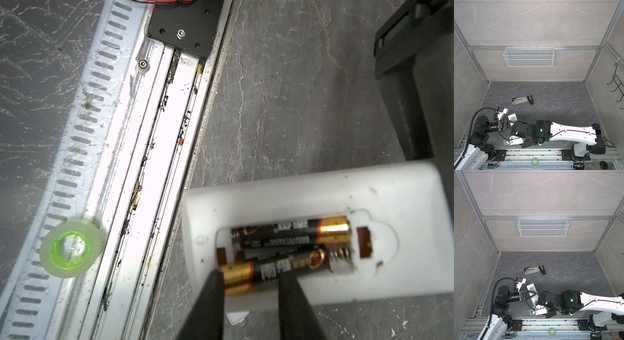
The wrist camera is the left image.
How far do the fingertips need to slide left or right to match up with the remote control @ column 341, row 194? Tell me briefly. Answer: 4 centimeters right, approximately.
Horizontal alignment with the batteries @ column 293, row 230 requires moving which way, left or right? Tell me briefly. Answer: right
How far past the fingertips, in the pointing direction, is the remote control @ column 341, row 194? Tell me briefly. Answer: Around 2 centimeters to go.
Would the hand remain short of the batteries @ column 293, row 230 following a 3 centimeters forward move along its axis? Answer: No.
